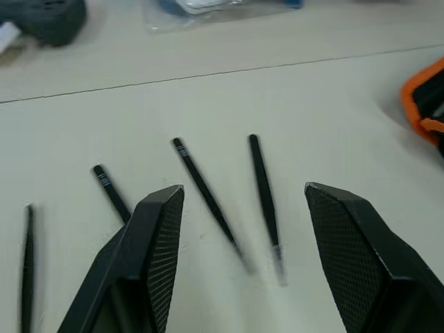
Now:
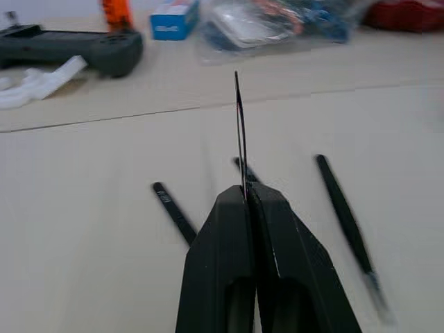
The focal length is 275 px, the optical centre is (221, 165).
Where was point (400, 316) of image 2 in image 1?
[294, 278]
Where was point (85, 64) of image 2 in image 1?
[19, 31]
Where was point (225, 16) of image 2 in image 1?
out of view
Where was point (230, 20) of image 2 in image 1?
out of view
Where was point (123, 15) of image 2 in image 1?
out of view
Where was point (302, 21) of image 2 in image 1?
out of view
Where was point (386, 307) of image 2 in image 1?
[284, 272]
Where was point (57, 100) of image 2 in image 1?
out of view
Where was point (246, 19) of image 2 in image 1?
out of view
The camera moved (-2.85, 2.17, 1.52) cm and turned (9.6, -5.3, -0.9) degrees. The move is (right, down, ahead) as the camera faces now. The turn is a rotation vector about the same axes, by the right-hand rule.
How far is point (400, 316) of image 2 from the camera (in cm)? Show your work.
Match in image 1: (294, 278)
Lens distortion: small
With the camera's turn undone = (294, 278) rotated by (-9.6, 5.3, 0.9) degrees = (328, 343)
Disparity in x = 328 - 400 = -72 px
Pixels from centre = 328 - 221 = 107 px
Depth = (focal length * move right - pixels from centre * move ahead) / disparity = (275 * (-2.85) - 107 * 1.52) / (-72) = (-783.75 - 162.64) / (-72) = -946.39 / (-72) = 13.1 cm
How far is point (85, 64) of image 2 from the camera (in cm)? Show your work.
Match in image 1: (19, 31)
Lens distortion: small
With the camera's turn undone = (19, 31) rotated by (-9.6, 5.3, 0.9) degrees = (68, 87)
Disparity in y = 87 - 64 = 23 px
Pixels from centre = 87 - 165 = -78 px
Depth = (focal length * move down - pixels from centre * move ahead) / disparity = (275 * 2.17 - (-78) * 1.52) / 23 = (596.75 - (-118.56)) / 23 = 715.31 / 23 = 31.1 cm
